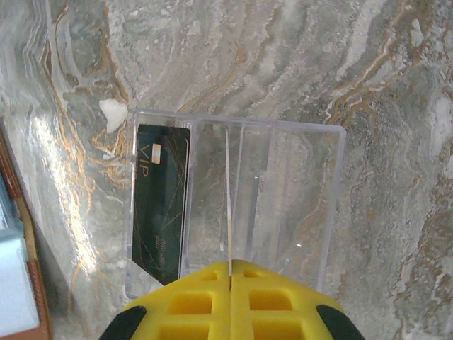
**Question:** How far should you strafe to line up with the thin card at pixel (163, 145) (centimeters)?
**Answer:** 3.6 cm to the left

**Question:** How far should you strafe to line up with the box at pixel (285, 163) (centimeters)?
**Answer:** 3.9 cm to the right

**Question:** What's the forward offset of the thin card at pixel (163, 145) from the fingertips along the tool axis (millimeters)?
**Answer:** about 73 mm

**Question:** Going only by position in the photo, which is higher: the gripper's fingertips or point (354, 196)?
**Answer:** point (354, 196)

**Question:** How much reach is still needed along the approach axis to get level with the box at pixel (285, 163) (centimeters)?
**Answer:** about 10.2 cm

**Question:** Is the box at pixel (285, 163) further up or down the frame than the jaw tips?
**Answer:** up

